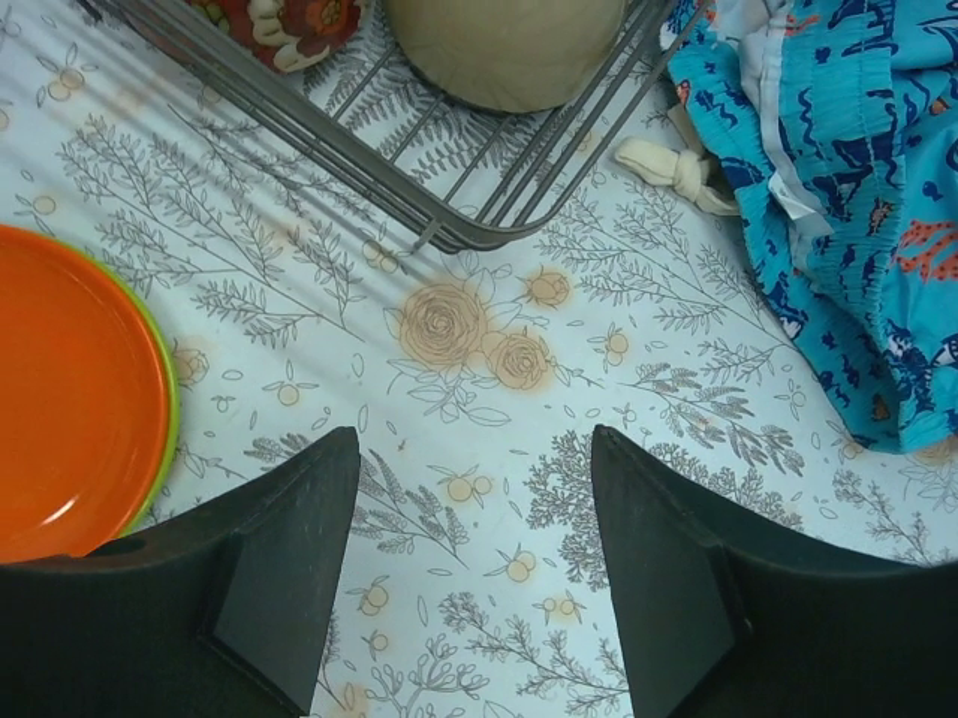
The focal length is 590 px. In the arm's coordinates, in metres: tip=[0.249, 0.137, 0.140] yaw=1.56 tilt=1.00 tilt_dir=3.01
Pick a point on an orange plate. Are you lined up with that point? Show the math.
Orange plate: at (84, 397)
Spot straight below the gripper: (426, 438)
Error right in the picture ≈ -0.144 m
Error up in the picture ≈ 0.016 m
Picture right, in the arm's axes = (cos(yaw), sin(yaw)) = (cos(1.56), sin(1.56)) = (0.011, 1.000)
Picture up, in the arm's axes = (-sin(yaw), cos(yaw)) = (-1.000, 0.011)
Move = error right · picture right + error up · picture up = -0.144 · (0.011, 1.000) + 0.016 · (-1.000, 0.011) = (-0.018, -0.144) m
New position = tip + move = (0.249, 0.137) + (-0.018, -0.144) = (0.231, -0.007) m
Length of the move = √((-0.018)² + (-0.144)²) = 0.145 m
Lined up (within 0.02 m)? 0.145 ≥ 0.02, so no
